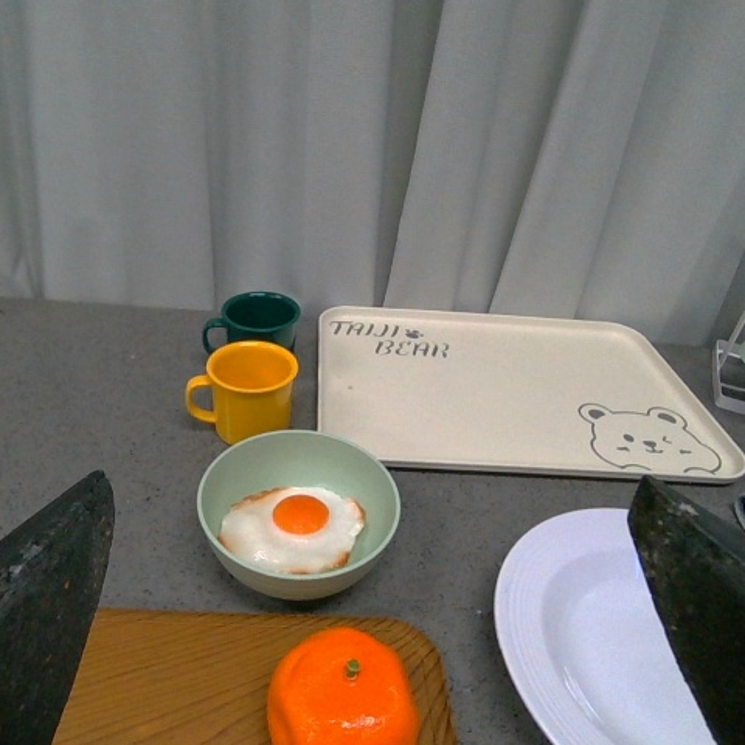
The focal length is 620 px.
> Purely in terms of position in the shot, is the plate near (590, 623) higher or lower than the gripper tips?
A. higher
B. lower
B
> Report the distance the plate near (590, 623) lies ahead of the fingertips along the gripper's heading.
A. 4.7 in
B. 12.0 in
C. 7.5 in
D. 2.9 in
C
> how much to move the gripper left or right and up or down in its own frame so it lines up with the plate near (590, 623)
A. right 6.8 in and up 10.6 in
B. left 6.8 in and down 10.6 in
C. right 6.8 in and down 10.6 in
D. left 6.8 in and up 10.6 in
C
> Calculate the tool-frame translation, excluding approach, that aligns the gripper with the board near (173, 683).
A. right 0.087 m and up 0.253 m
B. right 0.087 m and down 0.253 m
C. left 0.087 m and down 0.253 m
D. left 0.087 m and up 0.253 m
C
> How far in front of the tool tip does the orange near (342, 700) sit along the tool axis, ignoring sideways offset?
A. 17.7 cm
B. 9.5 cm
B
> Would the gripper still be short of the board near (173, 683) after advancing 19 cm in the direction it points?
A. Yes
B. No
B
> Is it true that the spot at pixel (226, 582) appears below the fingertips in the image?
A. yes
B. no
A
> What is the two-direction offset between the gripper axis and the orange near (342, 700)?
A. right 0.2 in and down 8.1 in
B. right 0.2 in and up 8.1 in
A
